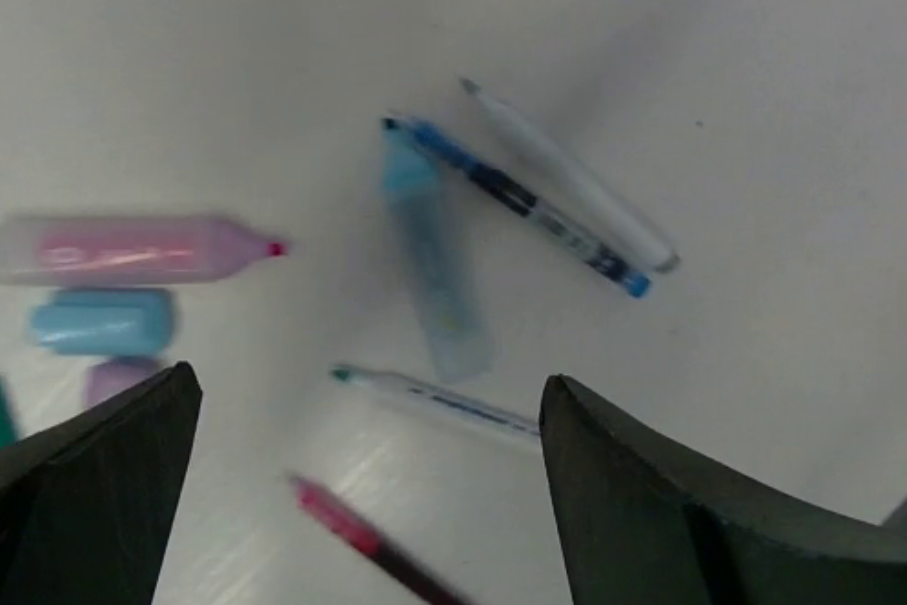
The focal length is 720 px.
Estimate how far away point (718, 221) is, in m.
0.292
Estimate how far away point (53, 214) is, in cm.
26.1
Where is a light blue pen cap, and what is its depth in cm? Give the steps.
Location: (82, 319)
Edge pixels: (30, 323), (173, 323)
Span in pixels = 173 - 30 = 143 px
Physical span ~ 4.9 cm
Depth = focal length * physical span / span in pixels = 720 * 4.9 / 143 = 24.7 cm
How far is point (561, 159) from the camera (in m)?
0.277
